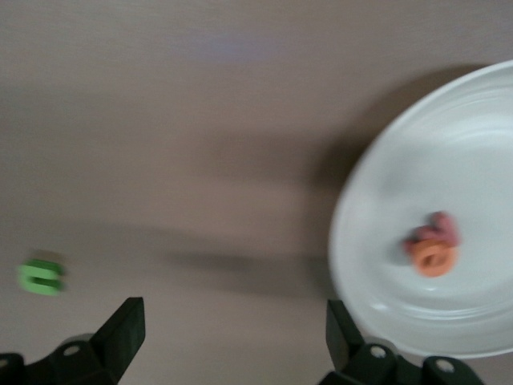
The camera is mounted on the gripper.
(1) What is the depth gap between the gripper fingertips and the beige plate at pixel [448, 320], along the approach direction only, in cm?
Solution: approx. 5.9 cm
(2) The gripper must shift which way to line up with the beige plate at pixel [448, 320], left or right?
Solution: right
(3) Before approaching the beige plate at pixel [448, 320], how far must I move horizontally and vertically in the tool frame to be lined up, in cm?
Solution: 15.3 cm right; 4.2 cm down
